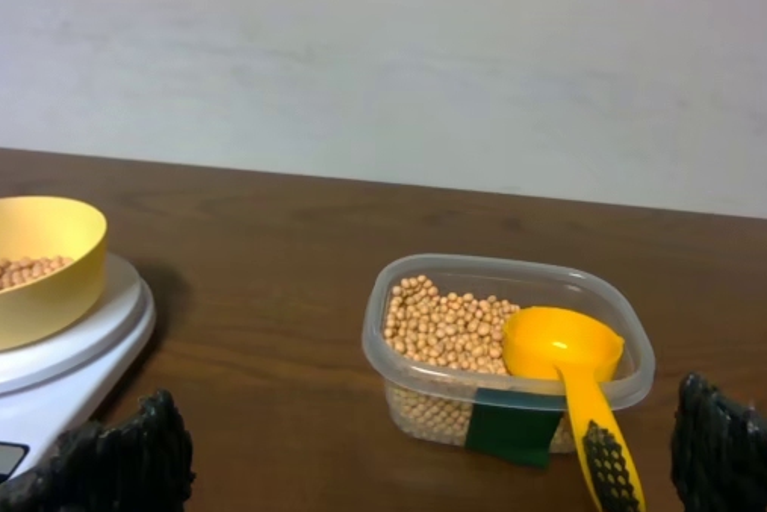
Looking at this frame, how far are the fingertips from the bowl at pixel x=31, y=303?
~26.3 centimeters
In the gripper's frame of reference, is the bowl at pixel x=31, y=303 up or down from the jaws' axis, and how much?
5.5 centimeters down
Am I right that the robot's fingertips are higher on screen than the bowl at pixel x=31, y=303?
no
